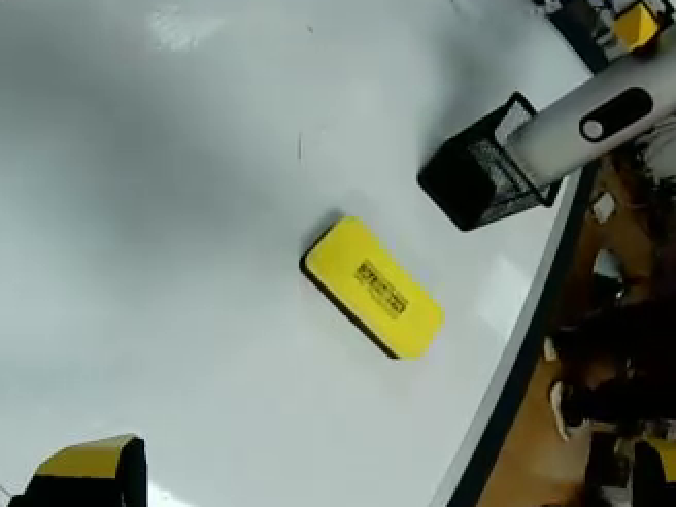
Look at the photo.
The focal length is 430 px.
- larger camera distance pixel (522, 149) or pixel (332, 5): Pixel (332, 5).
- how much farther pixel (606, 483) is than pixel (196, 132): 107 centimetres.
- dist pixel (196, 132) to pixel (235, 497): 26 centimetres.
